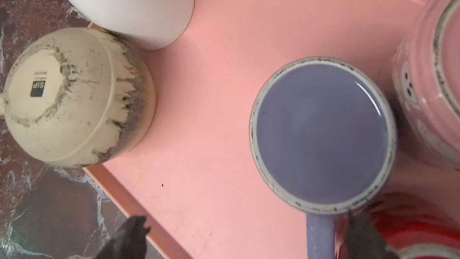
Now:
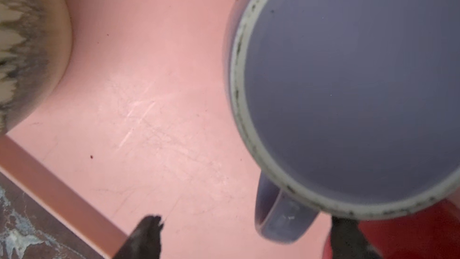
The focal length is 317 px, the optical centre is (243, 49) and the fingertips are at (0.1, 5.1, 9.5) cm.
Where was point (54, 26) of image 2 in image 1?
[148, 89]
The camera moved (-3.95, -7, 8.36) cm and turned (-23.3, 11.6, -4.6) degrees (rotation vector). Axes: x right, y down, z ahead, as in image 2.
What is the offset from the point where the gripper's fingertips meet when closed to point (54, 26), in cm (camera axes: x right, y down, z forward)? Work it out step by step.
In image 1: (148, 89)
Lens distortion: small, but non-square pixels can throw off triangulation
Estimated depth ≈ 14.9 cm
Right of the camera = (x − centre x) × depth ÷ focal length = (54 − 243) × 14.9 ÷ 317 = -8.9 cm
Down from the camera = (y − centre y) × depth ÷ focal length = (26 − 49) × 14.9 ÷ 317 = -1.1 cm
From the fingertips = (right, down, depth) − fingertips = (-8.9, -1.1, 14.9) − (0.1, 5.1, 9.5) = (-9.0, -6.2, 5.4) cm
Would closing now pinch that exact spot? no
